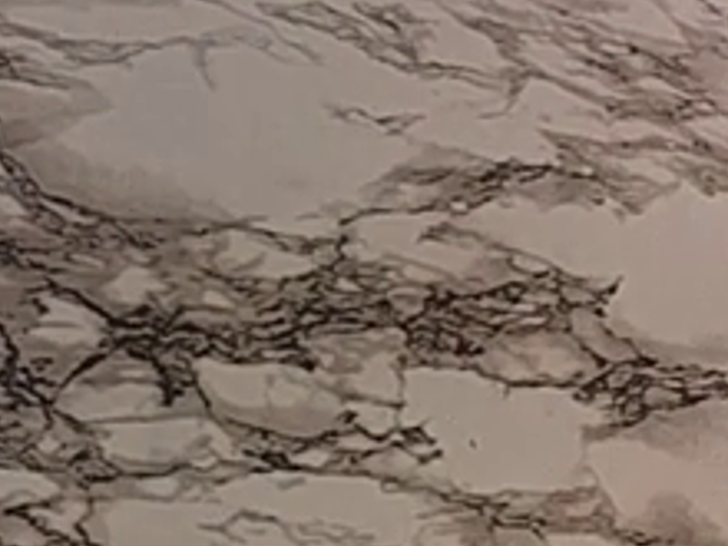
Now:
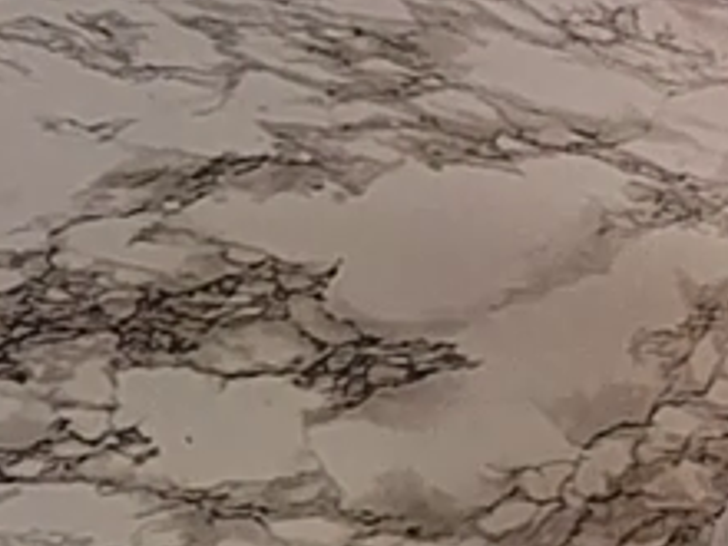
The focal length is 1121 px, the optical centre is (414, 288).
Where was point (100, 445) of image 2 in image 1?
[386, 441]
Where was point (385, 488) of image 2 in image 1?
[656, 510]
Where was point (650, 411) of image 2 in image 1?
out of view
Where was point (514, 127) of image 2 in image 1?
out of view
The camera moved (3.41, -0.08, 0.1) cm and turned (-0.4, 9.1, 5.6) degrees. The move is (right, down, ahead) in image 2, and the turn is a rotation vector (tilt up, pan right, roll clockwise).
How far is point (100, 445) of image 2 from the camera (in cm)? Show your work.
Match in image 1: (386, 441)
Lens distortion: too large to triangulate
Depth by eye ≈ 29.2 cm
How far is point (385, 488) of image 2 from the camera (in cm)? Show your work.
Match in image 1: (656, 510)
Lens distortion: too large to triangulate
Depth by eye ≈ 32.4 cm
